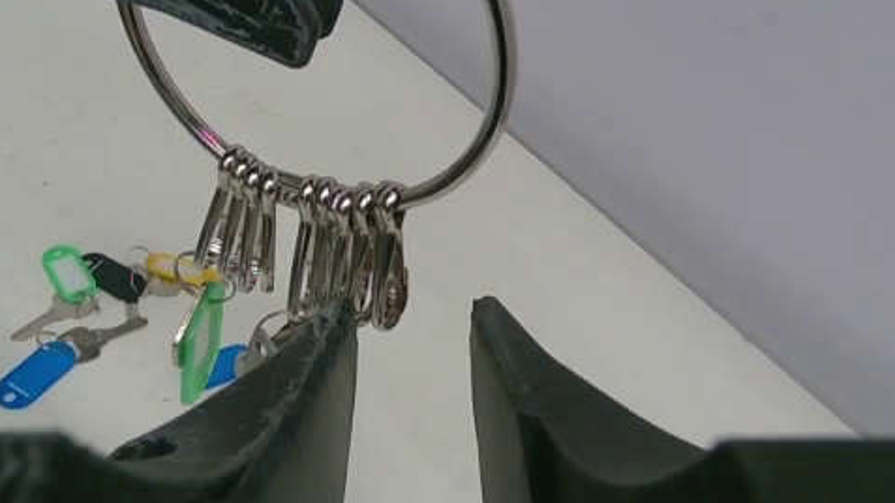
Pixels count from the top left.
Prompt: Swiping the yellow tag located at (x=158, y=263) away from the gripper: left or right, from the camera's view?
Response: left

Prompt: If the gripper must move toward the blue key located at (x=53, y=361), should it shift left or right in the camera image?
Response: left

